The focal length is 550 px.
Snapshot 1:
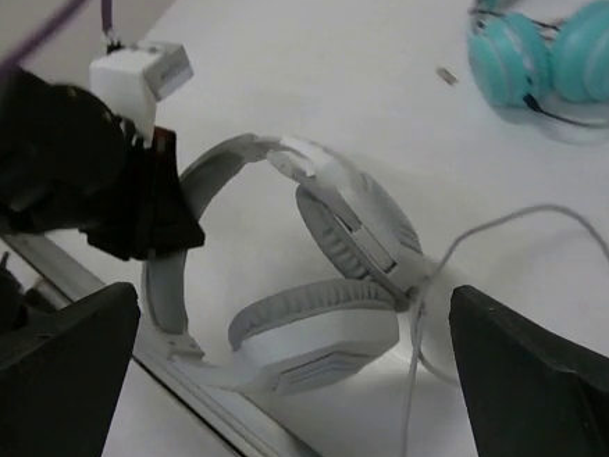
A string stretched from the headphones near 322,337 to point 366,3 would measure 50.7 cm.
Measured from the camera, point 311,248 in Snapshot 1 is 54.7 cm away.
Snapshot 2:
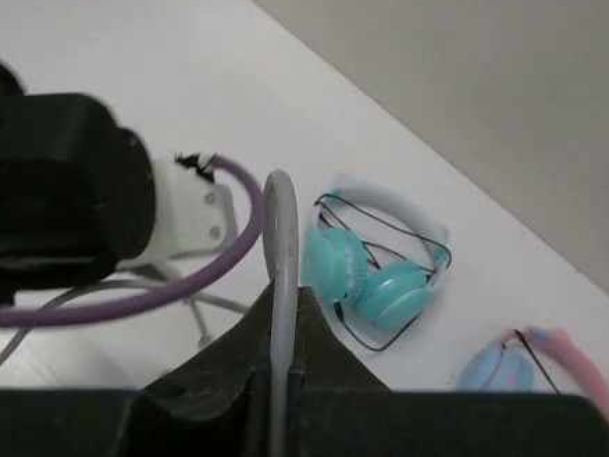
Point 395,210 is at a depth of 71.9 cm.
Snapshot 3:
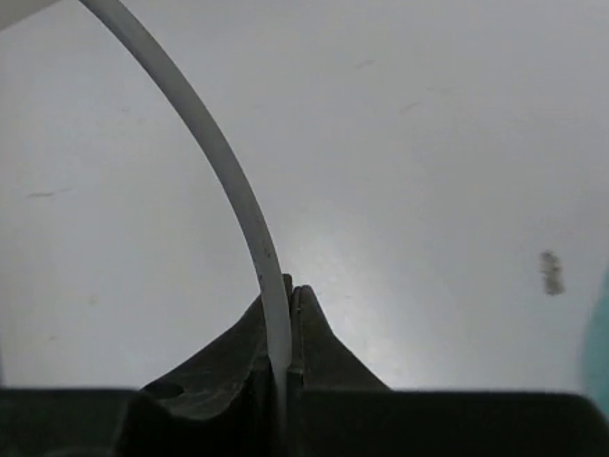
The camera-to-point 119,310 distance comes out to 41.8 cm.
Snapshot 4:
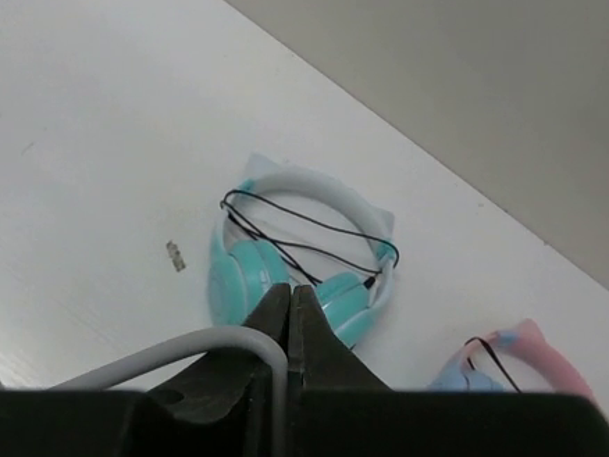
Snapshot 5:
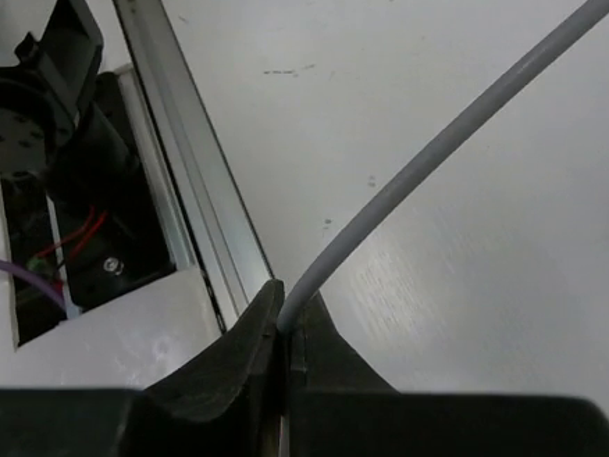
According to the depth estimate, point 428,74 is 39.7 cm from the camera.
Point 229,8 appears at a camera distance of 47.3 cm.
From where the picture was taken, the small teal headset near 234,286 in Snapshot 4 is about 43.9 cm away.
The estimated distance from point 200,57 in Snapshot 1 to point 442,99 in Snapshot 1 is 38.8 cm.
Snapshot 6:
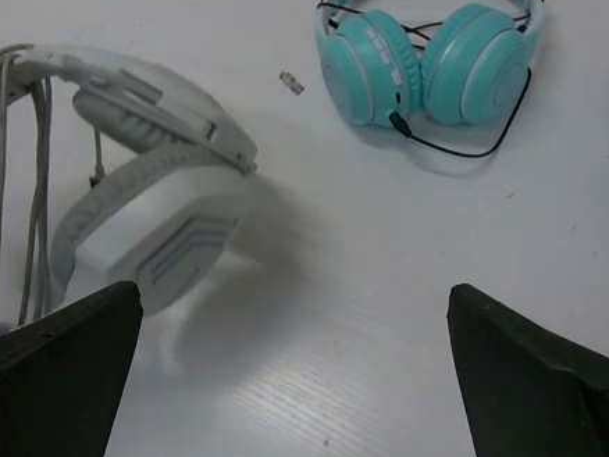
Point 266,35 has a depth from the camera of 49.8 cm.
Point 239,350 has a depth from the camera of 36.8 cm.
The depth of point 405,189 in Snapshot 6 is 40.1 cm.
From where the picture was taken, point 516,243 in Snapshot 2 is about 76.6 cm away.
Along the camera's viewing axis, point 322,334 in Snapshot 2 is 10.4 cm out.
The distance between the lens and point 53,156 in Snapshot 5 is 31.7 cm.
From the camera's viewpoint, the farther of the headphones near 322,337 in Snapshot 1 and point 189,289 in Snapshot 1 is point 189,289 in Snapshot 1.
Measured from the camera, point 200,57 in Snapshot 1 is 79.1 cm away.
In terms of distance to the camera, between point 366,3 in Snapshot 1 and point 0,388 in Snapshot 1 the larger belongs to point 366,3 in Snapshot 1.
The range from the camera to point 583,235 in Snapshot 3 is 36.4 cm.
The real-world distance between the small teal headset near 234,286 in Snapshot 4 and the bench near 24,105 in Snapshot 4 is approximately 29.0 cm.
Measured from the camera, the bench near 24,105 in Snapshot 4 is 53.2 cm away.
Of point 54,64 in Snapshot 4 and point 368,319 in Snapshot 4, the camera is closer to point 368,319 in Snapshot 4.
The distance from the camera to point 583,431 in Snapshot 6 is 7.4 cm.
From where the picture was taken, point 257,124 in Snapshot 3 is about 47.4 cm away.
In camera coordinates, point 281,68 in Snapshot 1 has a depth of 69.9 cm.
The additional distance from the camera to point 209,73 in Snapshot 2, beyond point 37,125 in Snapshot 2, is 57.8 cm.
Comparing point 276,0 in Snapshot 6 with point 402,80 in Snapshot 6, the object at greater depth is point 276,0 in Snapshot 6.
